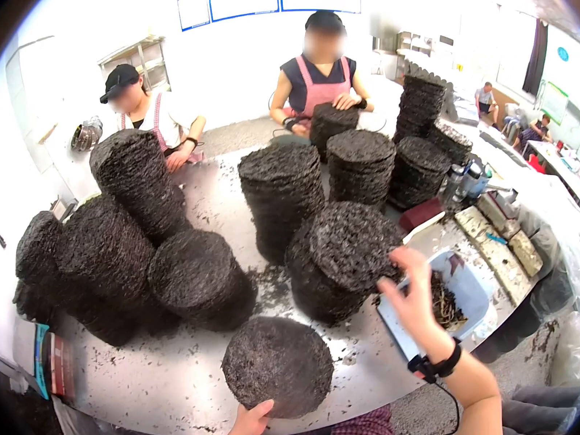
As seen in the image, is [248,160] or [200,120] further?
[200,120]

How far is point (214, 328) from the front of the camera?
1.552 feet

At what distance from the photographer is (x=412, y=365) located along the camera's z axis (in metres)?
0.284

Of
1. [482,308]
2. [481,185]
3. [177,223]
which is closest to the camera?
[482,308]

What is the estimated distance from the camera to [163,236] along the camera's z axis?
1.915 feet

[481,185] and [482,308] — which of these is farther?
[481,185]

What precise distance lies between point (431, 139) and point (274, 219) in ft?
2.303

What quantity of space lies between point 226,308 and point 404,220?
0.612m

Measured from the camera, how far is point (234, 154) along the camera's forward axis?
1.116m

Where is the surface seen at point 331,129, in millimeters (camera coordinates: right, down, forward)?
(163, -353, 831)

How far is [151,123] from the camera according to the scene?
85.2cm

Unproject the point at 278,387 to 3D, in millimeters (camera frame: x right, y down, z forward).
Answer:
(-22, 278, 286)

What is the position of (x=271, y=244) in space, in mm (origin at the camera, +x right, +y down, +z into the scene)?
(-50, 74, 605)

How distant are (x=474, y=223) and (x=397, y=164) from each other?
0.414 metres

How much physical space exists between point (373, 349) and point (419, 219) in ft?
1.525

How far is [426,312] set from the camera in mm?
276

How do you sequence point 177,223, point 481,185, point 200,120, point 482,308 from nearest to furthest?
point 482,308 < point 177,223 < point 481,185 < point 200,120

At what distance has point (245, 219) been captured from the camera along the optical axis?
771 millimetres

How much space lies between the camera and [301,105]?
3.489 feet

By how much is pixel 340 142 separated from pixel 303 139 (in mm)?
358

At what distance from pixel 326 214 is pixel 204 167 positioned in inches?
31.87

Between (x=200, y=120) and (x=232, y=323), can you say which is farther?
(x=200, y=120)

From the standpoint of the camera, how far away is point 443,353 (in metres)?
0.237
